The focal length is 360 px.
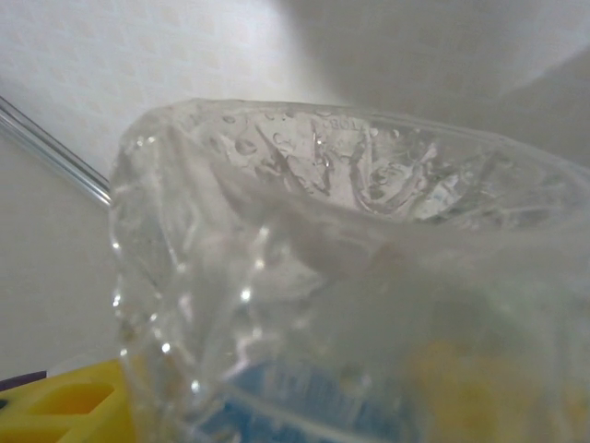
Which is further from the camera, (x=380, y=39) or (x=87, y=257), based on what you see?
(x=87, y=257)

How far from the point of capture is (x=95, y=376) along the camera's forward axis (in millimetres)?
73

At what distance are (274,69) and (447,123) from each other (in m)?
0.256

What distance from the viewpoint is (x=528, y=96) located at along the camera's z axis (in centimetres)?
46.2

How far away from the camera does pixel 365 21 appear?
0.436 m

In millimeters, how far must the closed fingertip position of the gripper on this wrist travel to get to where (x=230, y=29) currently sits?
490

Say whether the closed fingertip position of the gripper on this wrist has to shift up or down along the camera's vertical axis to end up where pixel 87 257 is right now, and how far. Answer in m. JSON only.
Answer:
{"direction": "down", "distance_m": 0.033}

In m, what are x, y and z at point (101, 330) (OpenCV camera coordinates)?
(-0.386, 0.213, 0.720)

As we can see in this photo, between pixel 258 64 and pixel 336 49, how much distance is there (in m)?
0.110

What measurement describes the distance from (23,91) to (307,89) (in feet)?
1.705

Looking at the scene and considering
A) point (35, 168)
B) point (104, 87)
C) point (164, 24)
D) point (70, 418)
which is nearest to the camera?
point (70, 418)

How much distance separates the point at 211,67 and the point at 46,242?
474 millimetres

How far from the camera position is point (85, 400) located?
71mm

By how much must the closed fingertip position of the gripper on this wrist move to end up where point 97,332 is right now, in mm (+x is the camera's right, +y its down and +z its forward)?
(-391, 178, 618)

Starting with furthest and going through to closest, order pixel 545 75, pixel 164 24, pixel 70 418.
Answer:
pixel 164 24 > pixel 545 75 > pixel 70 418

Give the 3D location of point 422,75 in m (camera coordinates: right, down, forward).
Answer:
(0.166, -0.194, 0.469)

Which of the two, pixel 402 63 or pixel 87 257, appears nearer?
pixel 402 63

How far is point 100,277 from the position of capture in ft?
2.460

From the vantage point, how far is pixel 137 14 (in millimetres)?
488

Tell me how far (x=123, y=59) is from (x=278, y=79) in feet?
0.796

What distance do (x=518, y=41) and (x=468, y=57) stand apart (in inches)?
2.09

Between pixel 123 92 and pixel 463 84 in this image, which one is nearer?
pixel 463 84

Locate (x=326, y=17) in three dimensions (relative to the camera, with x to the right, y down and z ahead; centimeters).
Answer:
(3.9, -25.3, 44.0)

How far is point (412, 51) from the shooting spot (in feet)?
1.477

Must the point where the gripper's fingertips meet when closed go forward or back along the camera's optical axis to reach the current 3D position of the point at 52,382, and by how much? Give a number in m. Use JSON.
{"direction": "back", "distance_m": 0.024}

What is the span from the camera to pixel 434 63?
45.5 cm

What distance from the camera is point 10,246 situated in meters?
0.646
